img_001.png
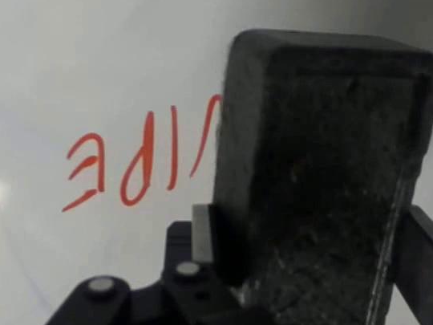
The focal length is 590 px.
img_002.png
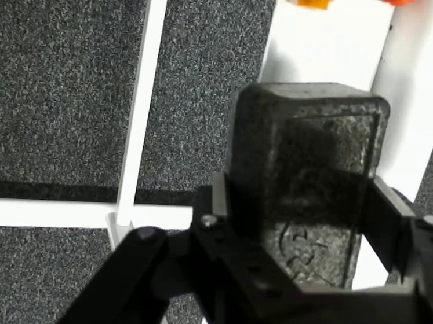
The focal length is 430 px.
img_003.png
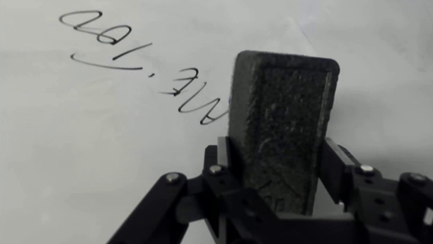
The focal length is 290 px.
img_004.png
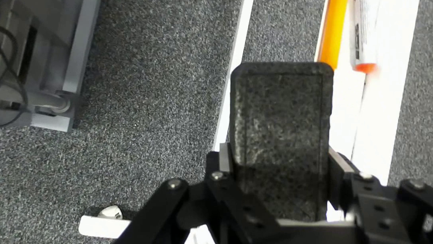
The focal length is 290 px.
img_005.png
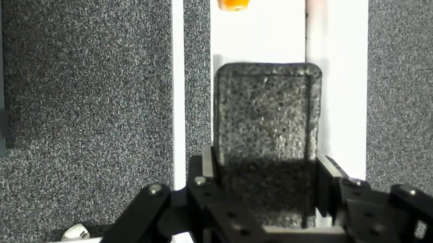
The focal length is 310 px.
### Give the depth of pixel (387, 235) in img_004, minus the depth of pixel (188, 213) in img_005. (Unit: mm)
-31 mm

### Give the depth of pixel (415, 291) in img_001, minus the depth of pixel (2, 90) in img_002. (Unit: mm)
-647 mm

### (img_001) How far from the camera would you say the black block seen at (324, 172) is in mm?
148 mm

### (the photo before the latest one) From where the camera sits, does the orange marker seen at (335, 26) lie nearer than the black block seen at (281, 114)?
nope

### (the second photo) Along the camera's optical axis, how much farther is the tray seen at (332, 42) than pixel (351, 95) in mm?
45 mm

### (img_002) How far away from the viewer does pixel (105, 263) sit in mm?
101 mm

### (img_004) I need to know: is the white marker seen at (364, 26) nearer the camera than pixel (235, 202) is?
nope

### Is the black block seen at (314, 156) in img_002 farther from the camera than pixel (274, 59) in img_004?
nope

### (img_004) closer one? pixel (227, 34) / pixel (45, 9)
pixel (45, 9)

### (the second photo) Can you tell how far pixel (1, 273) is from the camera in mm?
938 mm

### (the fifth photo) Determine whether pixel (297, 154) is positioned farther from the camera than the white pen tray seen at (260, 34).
nope

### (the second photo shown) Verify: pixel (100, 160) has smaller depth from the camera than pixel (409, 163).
nope

